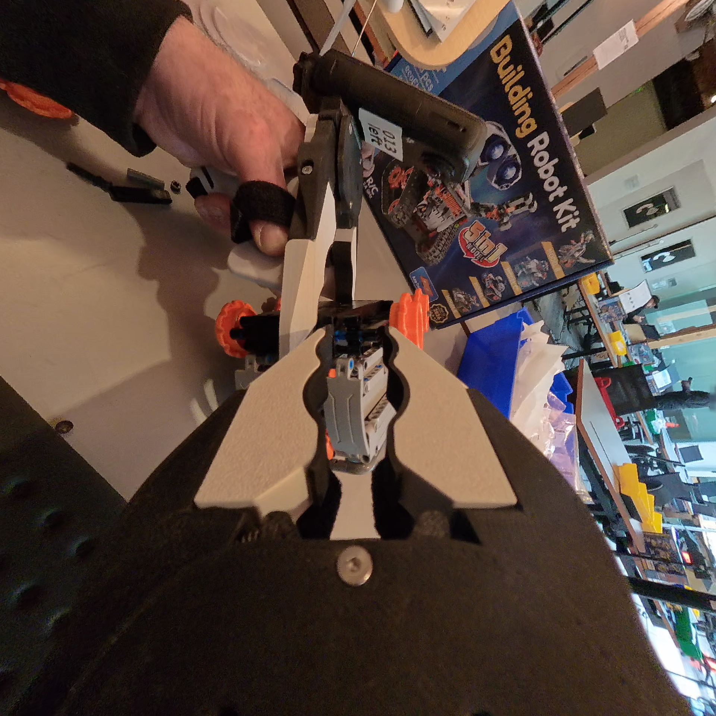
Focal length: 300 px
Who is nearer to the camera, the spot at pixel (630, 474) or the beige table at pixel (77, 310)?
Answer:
beige table at pixel (77, 310)
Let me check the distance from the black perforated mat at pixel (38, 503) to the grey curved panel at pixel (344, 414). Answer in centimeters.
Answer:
16.1
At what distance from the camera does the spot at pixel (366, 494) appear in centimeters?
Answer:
31.5
